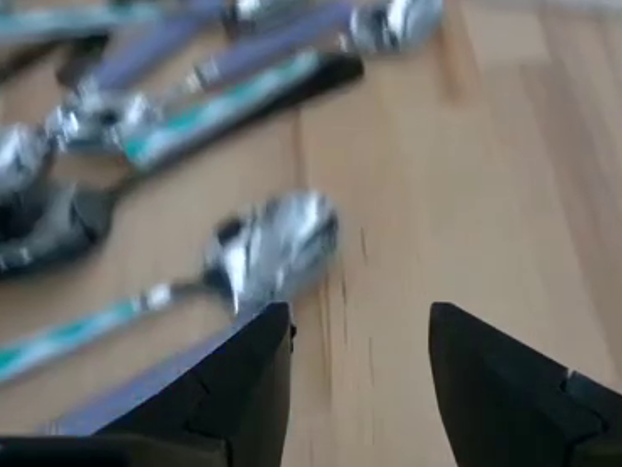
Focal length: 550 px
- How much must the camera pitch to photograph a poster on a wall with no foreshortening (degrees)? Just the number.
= 64
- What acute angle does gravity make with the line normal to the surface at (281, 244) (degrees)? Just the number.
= 14
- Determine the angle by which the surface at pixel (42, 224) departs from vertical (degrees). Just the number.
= 70
